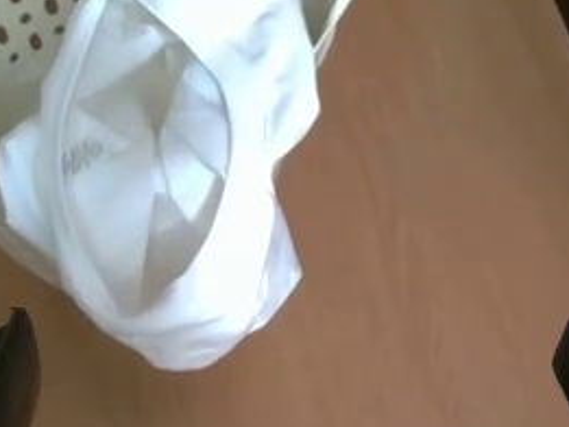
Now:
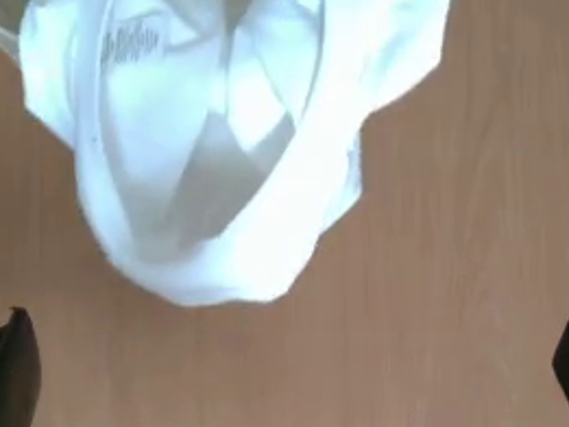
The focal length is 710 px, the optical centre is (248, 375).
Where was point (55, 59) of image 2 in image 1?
[26, 181]
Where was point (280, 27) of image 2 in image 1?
[194, 116]
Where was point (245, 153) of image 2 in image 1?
[190, 222]
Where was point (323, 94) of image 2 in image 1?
[238, 150]
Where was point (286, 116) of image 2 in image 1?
[215, 177]
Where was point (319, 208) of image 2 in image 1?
[259, 237]
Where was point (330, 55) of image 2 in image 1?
[237, 125]
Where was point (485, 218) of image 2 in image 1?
[418, 285]
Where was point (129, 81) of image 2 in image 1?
[87, 184]
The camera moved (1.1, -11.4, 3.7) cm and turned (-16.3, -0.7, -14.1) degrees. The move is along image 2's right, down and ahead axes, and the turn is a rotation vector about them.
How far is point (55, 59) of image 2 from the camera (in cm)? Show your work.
Same point in image 1: (26, 181)
Lens distortion: small
With the camera's turn undone = (26, 181) rotated by (16.3, 0.7, 14.1) degrees = (93, -116)
Disparity in y = -116 - 59 = -175 px
Pixels from centre = -116 - 375 = -491 px
Depth = (focal length × move down - pixels from centre × move ahead) / disparity = (710 × (-11.4) - (-491) × 3.7) / (-175) = (-8094 - (-1816.7)) / (-175) = -6277.3 / (-175) = 35.9 cm
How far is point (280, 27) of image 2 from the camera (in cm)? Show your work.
Same point in image 1: (194, 116)
Lens distortion: small
With the camera's turn undone = (194, 116) rotated by (16.3, 0.7, 14.1) degrees = (298, -151)
Disparity in y = -151 - 27 = -178 px
Pixels from centre = -151 - 375 = -526 px
Depth = (focal length × move down - pixels from centre × move ahead) / disparity = (710 × (-11.4) - (-526) × 3.7) / (-178) = (-8094 - (-1946.2)) / (-178) = -6147.8 / (-178) = 34.5 cm
